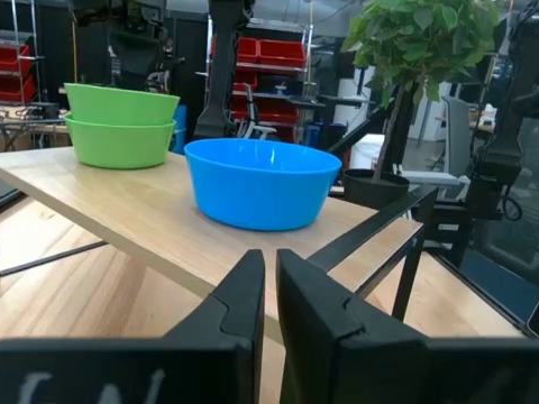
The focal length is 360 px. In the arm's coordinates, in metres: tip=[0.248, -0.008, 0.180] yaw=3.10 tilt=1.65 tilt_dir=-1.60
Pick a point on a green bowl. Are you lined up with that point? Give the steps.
Green bowl: pixel (112, 146)
Spot straight below the gripper: below the picture
Offset right in the picture ≈ -0.139 m
Offset up in the picture ≈ 0.265 m
Picture right, in the arm's axes = (cos(yaw), sin(yaw)) = (cos(3.10), sin(3.10)) = (-0.999, 0.042)
Picture up, in the arm's axes = (-sin(yaw), cos(yaw)) = (-0.042, -0.999)
Move = offset right × picture right + offset up × picture up = -0.139 × (-0.999, 0.042) + 0.265 × (-0.042, -0.999) = (0.128, -0.271) m
Target = tip + move = (0.248, -0.008) + (0.128, -0.271) = (0.376, -0.279) m
Length of the move = √(0.128² + (-0.271)²) = 0.300 m
Lined up (within 0.02 m)? 0.300 ≥ 0.02, so no
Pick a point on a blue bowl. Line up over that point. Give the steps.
Blue bowl: pixel (262, 180)
Spot straight below the gripper: below the picture
Offset right in the picture ≈ 0.003 m
Offset up in the picture ≈ 0.123 m
Picture right, in the arm's axes = (cos(yaw), sin(yaw)) = (cos(3.10), sin(3.10)) = (-0.999, 0.042)
Picture up, in the arm's axes = (-sin(yaw), cos(yaw)) = (-0.042, -0.999)
Move = offset right × picture right + offset up × picture up = 0.003 × (-0.999, 0.042) + 0.123 × (-0.042, -0.999) = (-0.008, -0.123) m
Target = tip + move = (0.248, -0.008) + (-0.008, -0.123) = (0.240, -0.131) m
Length of the move = √((-0.008)² + (-0.123)²) = 0.123 m
Lined up before moving (within 0.02 m)? 0.123 ≥ 0.02, so no
